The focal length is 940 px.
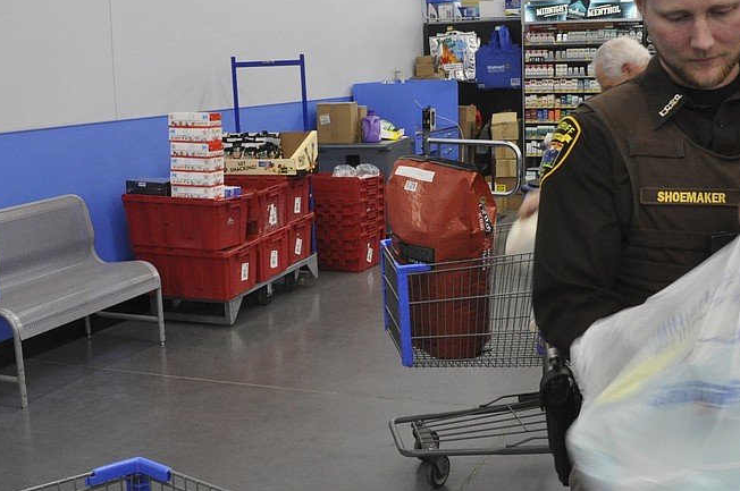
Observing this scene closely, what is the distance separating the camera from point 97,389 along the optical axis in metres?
4.82

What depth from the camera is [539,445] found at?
11.8 feet

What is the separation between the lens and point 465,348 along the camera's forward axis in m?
3.41

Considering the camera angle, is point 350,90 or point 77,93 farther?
point 350,90

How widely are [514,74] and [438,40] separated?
976 millimetres

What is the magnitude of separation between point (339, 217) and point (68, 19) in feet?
8.52

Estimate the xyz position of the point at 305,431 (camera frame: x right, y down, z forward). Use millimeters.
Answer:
(-275, 807, 4149)

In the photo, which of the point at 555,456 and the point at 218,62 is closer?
the point at 555,456

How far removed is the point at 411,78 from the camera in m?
10.5

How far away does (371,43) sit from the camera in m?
9.59

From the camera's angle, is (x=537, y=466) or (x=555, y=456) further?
(x=537, y=466)

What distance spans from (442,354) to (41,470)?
5.52 ft

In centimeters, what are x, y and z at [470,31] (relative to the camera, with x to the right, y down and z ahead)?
(119, -255, 1097)

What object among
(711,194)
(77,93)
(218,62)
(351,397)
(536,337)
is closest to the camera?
(711,194)

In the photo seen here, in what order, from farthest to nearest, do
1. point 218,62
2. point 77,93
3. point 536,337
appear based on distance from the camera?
point 218,62, point 77,93, point 536,337

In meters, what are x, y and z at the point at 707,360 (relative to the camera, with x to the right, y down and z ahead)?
(0.42, 0.14, 1.15)

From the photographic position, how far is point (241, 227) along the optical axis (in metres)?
5.90

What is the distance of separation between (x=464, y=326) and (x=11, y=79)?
329 cm

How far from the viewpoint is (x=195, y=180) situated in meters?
5.75

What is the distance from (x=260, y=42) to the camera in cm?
767

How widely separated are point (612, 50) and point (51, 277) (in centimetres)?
331

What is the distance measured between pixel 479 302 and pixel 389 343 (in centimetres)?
213

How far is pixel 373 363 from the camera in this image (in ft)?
16.8
